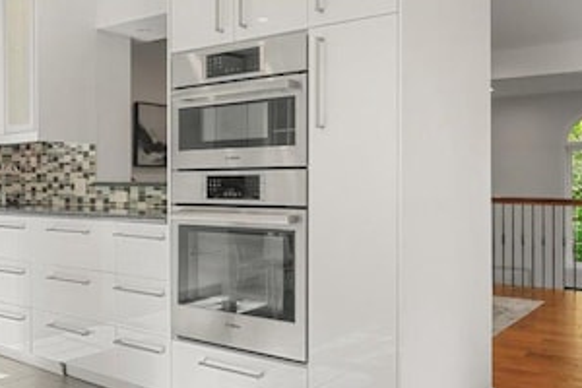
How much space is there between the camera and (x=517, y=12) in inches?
189

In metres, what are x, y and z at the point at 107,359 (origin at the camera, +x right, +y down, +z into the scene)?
(-0.93, 0.86, 3.13)

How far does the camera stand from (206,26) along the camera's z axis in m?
2.61

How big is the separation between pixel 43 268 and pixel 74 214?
16.5 inches

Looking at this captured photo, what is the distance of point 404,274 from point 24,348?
8.73 feet

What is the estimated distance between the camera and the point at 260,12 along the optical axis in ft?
7.85

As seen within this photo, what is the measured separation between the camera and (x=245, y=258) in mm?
2489

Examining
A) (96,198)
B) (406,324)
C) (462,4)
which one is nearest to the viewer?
(406,324)

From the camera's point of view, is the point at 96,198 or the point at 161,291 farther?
the point at 96,198

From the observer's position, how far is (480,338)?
2603 mm

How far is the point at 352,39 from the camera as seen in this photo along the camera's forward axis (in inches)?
82.8

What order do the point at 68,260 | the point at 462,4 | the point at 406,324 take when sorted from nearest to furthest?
the point at 406,324
the point at 462,4
the point at 68,260

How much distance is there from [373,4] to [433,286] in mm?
1118

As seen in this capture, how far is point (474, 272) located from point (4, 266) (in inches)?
112

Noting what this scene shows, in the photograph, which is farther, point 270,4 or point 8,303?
point 8,303

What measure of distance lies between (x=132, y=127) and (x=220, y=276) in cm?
232

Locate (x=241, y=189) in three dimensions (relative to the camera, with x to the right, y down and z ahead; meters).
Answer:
(-0.20, -0.02, 2.49)

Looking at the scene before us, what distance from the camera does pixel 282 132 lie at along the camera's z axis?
7.69 feet

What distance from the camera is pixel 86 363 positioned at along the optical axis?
10.7 feet

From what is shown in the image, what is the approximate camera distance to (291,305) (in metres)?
2.32

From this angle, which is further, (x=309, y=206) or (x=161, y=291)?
(x=161, y=291)

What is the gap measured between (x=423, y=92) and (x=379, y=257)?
2.17 ft

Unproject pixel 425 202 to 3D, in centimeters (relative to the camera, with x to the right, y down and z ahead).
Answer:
(53, 3, 214)
